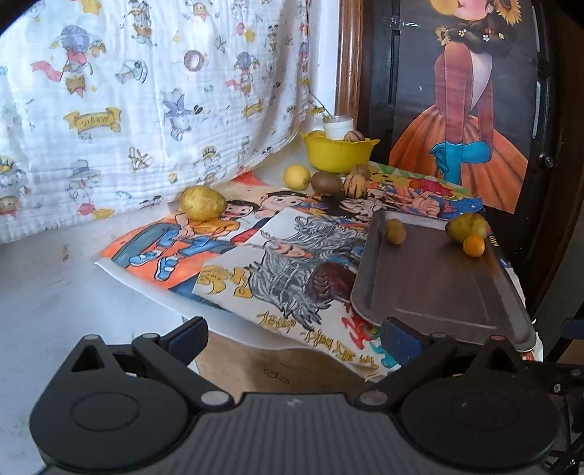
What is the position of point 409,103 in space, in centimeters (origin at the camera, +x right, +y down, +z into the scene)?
(43.0, -56.2, 83.8)

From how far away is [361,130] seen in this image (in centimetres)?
96.1

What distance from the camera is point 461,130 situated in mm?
803

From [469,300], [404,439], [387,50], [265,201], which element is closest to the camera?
[404,439]

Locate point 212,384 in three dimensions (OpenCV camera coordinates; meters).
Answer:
(-0.022, 0.035, 0.065)

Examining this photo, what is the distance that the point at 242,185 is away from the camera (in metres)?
0.534

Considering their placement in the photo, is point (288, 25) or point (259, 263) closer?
point (259, 263)

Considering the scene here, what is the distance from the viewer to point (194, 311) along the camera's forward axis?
0.734 ft

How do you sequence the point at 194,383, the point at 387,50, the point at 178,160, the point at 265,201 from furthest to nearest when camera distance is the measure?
1. the point at 387,50
2. the point at 265,201
3. the point at 178,160
4. the point at 194,383

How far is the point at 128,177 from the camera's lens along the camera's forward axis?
0.907 feet

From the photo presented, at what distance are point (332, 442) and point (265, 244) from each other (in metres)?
0.300

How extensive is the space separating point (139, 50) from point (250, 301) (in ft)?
1.043

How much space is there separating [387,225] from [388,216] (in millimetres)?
62

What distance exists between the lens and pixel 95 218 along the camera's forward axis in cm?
25.9

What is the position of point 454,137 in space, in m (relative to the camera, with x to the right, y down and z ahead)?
(0.607, -0.440, 0.826)

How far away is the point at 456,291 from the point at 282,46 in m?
0.587

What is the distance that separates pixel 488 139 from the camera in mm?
770

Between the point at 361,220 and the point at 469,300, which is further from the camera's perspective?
the point at 361,220

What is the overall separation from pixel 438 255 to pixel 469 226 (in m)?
0.075

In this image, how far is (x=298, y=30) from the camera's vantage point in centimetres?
51.1

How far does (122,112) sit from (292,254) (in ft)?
0.879

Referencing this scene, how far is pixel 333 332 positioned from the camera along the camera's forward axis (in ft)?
0.661

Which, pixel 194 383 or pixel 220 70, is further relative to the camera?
pixel 220 70
